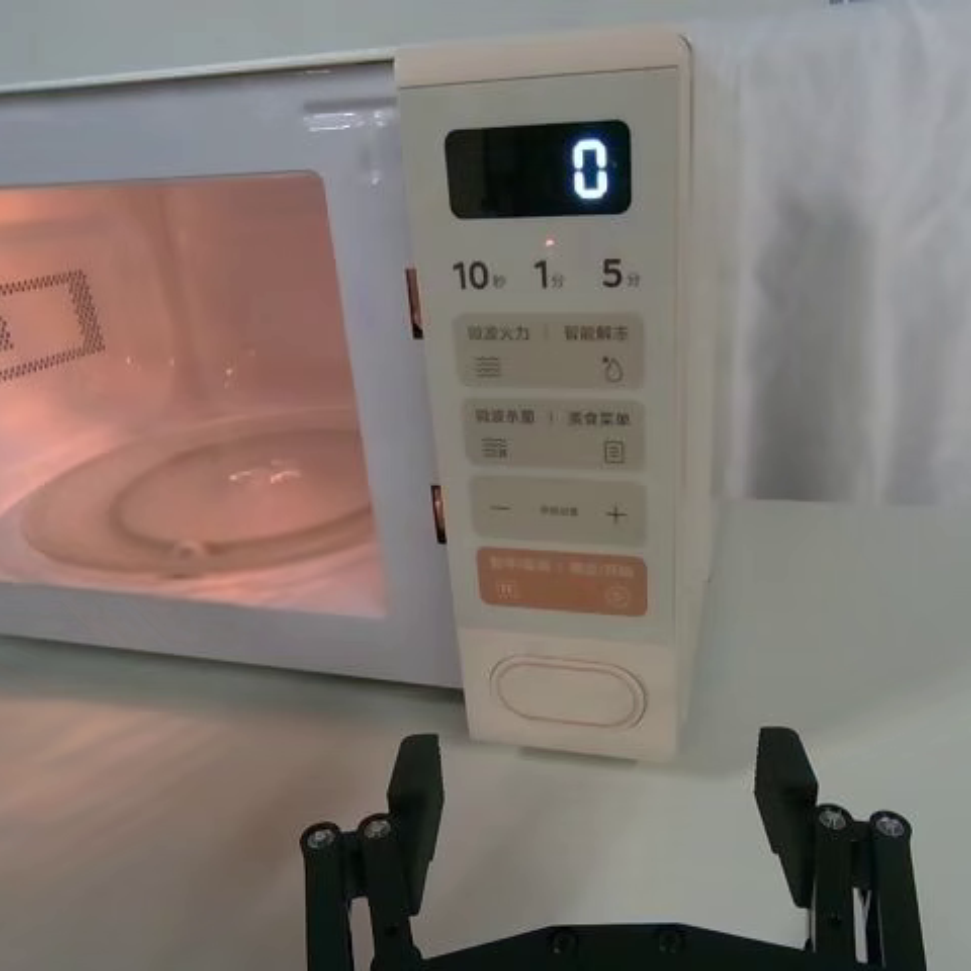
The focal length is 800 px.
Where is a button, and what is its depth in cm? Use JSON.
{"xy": [543, 688], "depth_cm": 29.1}
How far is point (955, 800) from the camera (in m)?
0.291
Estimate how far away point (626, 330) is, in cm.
23.3
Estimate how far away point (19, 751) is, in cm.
33.3
